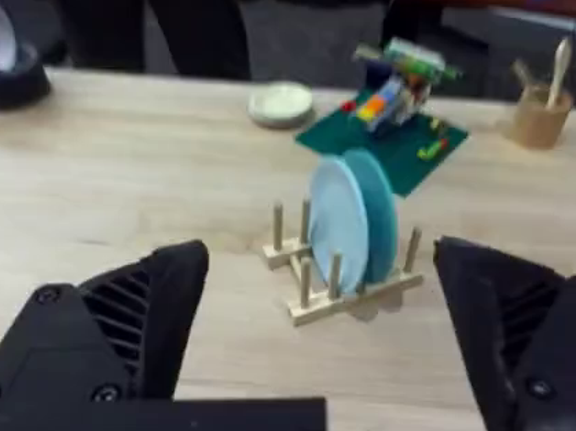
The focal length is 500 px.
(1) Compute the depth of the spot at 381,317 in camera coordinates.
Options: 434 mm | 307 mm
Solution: 434 mm
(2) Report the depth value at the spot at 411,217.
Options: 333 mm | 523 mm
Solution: 523 mm
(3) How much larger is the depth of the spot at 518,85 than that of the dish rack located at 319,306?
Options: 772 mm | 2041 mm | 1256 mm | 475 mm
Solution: 2041 mm
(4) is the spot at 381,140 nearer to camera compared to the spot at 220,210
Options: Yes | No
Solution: No
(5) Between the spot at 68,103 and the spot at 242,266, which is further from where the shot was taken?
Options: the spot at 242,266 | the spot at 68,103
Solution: the spot at 68,103
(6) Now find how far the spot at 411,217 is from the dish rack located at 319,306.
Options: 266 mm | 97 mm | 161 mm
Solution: 161 mm
